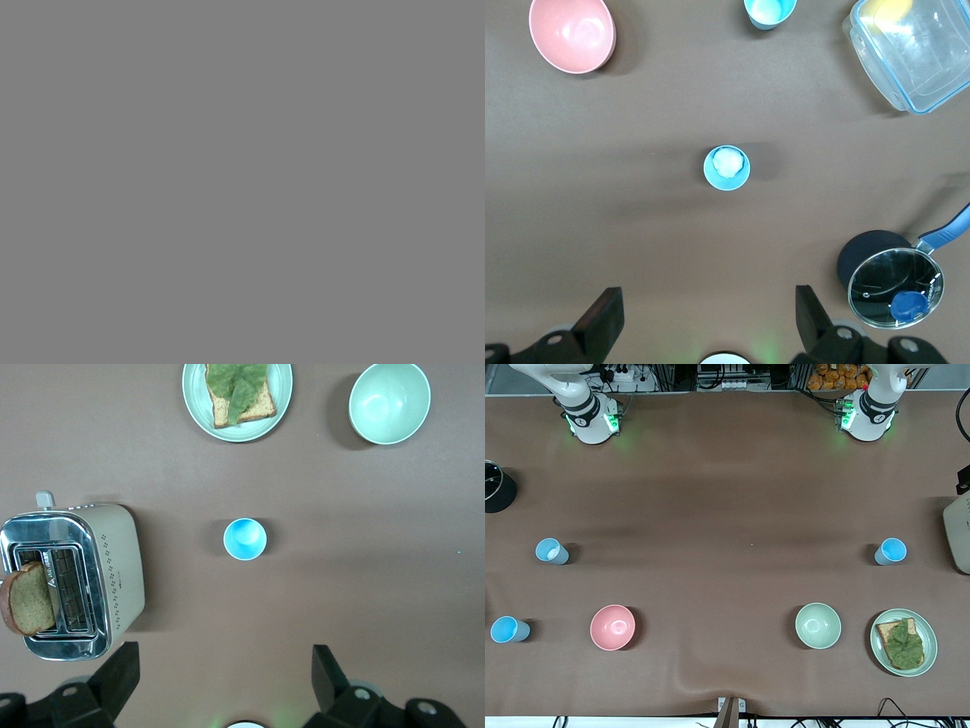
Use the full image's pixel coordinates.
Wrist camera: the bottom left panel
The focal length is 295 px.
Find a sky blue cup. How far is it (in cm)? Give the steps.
Position in the image: (245, 539)
Endpoints: (224, 539), (267, 539)
Apparent size = 267 - 224 = 43 px
Real size ≈ 8.4 cm
Depth = focal length * real size / apparent size = 295 * 8.4 / 43 = 57.6 cm
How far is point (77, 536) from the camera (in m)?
0.439
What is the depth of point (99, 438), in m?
0.578
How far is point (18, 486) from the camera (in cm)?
60.6
